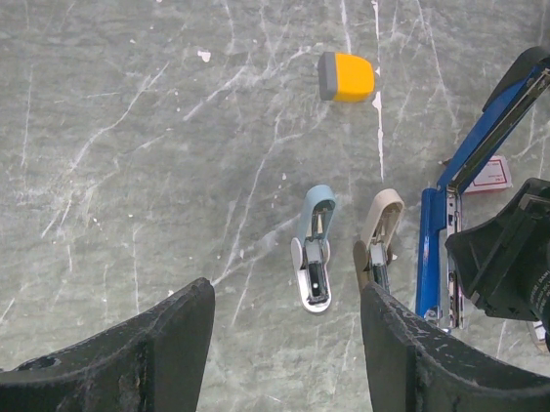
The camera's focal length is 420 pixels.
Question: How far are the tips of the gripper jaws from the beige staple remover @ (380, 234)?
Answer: 23.1 cm

